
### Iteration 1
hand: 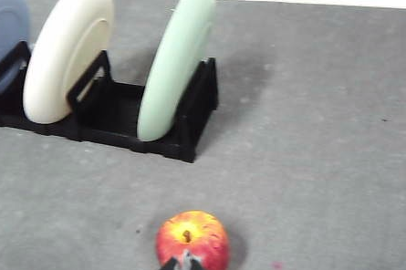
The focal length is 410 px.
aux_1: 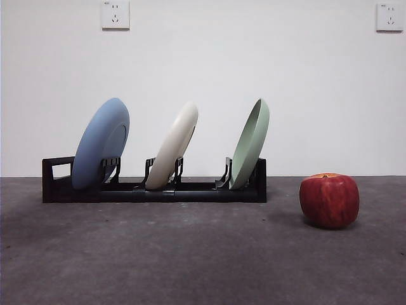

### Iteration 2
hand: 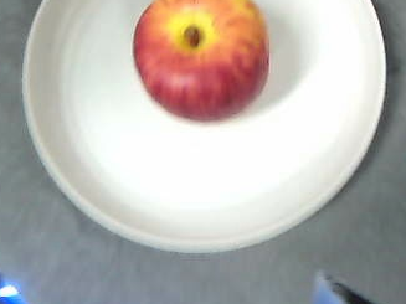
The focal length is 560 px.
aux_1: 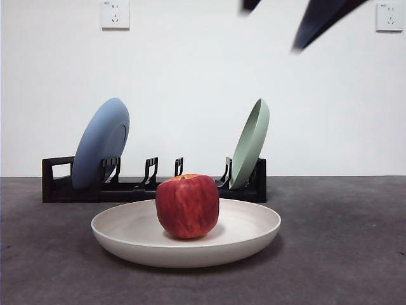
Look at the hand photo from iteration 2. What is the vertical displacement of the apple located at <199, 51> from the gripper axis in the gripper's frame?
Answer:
The TCP, moving up or down in the tool frame to center on the apple located at <199, 51>, needs to go 3.3cm up.
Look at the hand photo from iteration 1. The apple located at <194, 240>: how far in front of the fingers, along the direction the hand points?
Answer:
Projected onto the approach axis, the distance from the fingertips to the apple located at <194, 240> comes to 22.2cm.
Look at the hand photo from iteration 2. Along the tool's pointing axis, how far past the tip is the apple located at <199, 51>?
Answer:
The approach-axis offset between the TCP and the apple located at <199, 51> is 15.8cm.
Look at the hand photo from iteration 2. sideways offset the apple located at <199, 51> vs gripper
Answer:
Taken left-right from the claw, the apple located at <199, 51> is located 1.4cm right.
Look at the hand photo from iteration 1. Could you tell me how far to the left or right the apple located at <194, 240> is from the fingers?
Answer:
Relative to the jaws, the side-to-side position of the apple located at <194, 240> is 0.8cm right.
